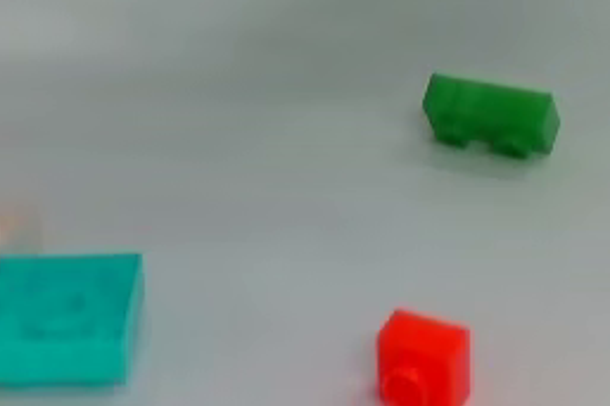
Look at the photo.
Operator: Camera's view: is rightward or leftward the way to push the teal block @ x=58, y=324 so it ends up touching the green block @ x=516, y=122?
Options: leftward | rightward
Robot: rightward
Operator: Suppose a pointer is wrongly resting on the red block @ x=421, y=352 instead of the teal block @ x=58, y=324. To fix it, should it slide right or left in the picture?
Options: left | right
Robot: left
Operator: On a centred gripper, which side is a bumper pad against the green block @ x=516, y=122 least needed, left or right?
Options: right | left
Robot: left
